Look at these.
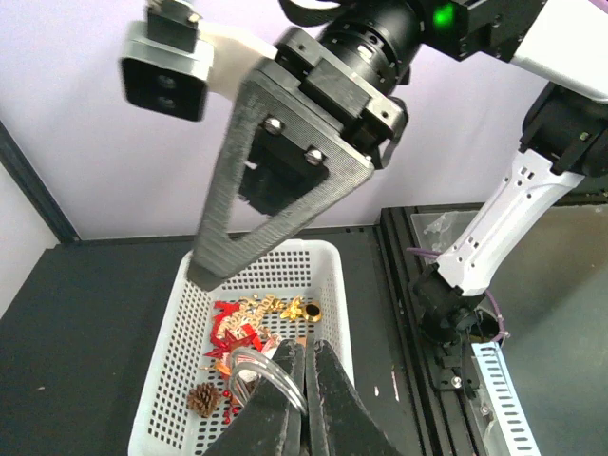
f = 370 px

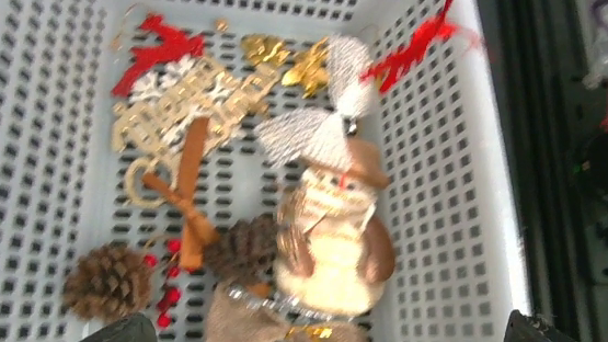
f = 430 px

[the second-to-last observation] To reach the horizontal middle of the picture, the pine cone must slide right.
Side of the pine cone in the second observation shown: left.
